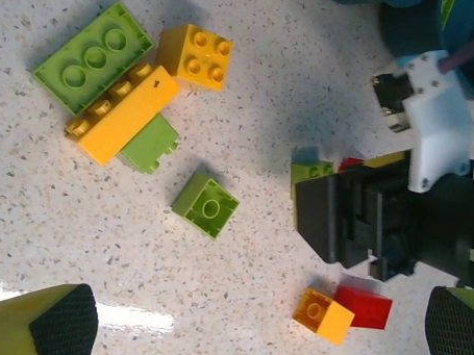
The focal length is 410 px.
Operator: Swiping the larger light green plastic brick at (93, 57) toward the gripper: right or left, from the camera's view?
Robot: right
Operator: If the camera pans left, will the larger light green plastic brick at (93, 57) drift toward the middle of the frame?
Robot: yes
